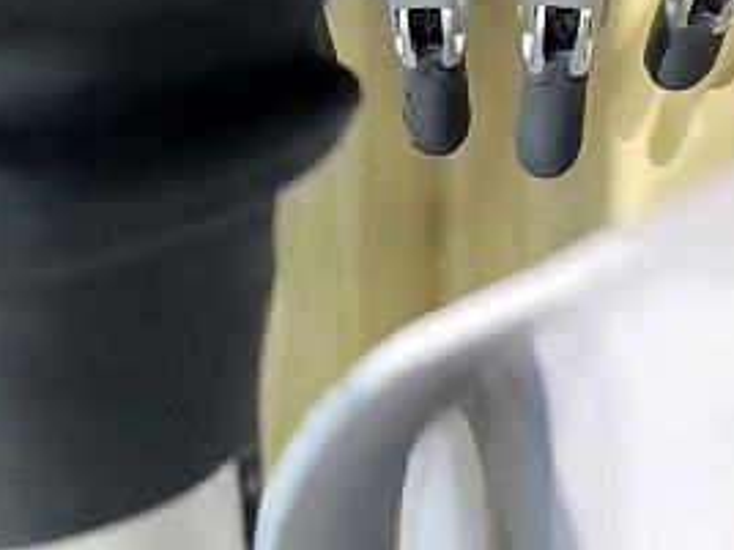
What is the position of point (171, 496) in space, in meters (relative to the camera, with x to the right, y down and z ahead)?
(-0.012, 0.014, 0.058)

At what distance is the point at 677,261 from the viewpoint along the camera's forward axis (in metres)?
0.142

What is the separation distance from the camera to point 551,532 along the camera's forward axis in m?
0.151

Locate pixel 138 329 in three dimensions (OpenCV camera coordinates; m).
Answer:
(-0.013, 0.003, 0.053)

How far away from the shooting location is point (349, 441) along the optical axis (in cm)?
15.2

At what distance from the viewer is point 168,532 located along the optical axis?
0.058 m

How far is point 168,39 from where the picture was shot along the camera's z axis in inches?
1.87

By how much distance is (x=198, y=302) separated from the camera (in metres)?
0.055

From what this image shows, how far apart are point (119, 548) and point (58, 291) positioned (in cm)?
1.8

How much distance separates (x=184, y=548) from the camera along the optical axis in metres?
0.059

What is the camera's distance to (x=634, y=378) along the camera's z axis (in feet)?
0.487

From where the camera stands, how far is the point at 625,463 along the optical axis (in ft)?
0.492

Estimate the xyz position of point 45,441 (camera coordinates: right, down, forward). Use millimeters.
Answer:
(-18, 9, 52)
